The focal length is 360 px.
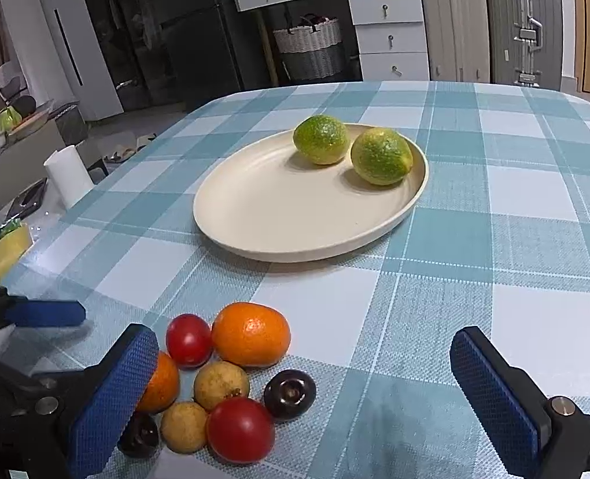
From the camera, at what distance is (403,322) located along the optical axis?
0.20m

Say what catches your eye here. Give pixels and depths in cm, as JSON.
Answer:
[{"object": "teal checked tablecloth", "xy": [547, 249], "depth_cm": 20.9}]

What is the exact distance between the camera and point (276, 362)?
0.610ft

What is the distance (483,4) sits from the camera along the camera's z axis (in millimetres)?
1159

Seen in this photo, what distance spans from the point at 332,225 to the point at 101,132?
9.966 ft

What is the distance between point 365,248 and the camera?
0.838 feet

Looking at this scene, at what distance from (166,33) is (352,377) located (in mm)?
2439

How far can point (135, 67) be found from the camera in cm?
238.3

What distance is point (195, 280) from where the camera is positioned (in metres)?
0.27

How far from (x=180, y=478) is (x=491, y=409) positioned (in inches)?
6.13

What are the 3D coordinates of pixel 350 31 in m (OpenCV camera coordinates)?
(0.301, -1.143, 1.696)

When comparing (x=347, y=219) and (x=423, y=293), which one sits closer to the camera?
(x=423, y=293)

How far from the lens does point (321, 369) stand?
0.19m

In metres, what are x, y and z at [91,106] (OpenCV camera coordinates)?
(-1.940, -1.244, 2.792)

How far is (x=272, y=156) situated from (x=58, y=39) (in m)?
3.46

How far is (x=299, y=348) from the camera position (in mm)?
203

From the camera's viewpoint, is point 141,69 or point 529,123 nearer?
point 529,123

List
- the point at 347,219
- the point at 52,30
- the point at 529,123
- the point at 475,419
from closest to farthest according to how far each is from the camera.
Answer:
the point at 475,419
the point at 347,219
the point at 529,123
the point at 52,30
